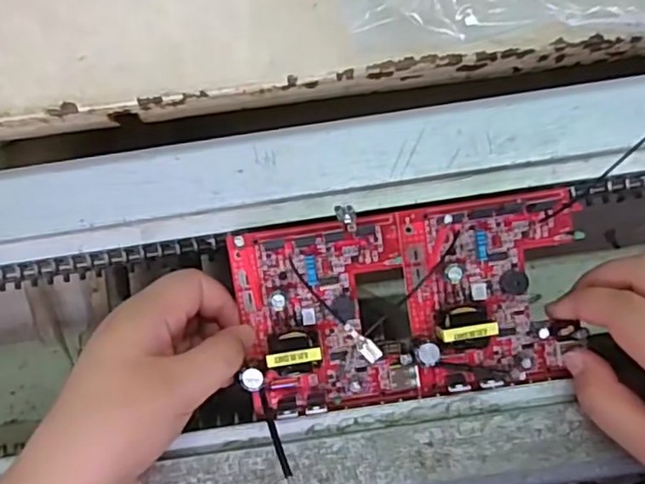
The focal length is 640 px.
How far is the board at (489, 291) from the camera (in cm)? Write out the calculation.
Opposite edges: (488, 199), (488, 387)
Physical size ≈ 9.2 cm
Size in pixels = 387 - 199 = 188 px
Distance from the camera = focal length × physical size / size in pixels = 640 × 9.2 / 188 = 31.3 cm
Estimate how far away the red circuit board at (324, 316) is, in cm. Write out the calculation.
Opposite edges: (312, 223), (337, 409)
Physical size ≈ 9.2 cm
Size in pixels = √((337 - 312)² + (409 - 223)²) = 188 px
Distance from the camera = focal length × physical size / size in pixels = 640 × 9.2 / 188 = 31.3 cm
